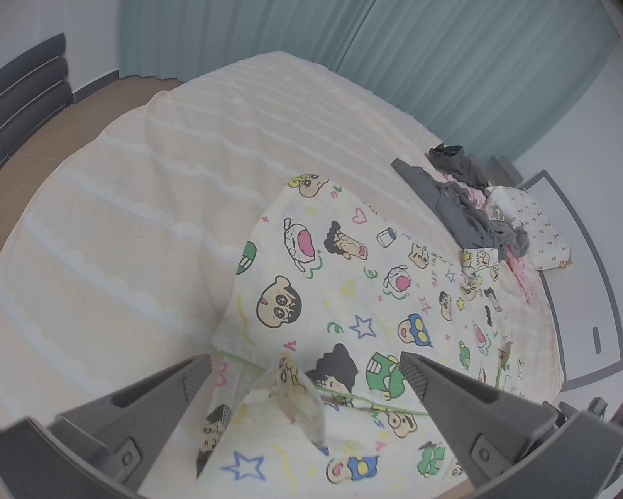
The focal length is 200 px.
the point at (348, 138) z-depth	41.1cm.
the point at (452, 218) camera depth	38.6cm.
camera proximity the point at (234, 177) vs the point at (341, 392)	The point at (341, 392).
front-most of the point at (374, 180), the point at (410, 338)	The point at (410, 338).
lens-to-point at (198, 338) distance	13.1cm.
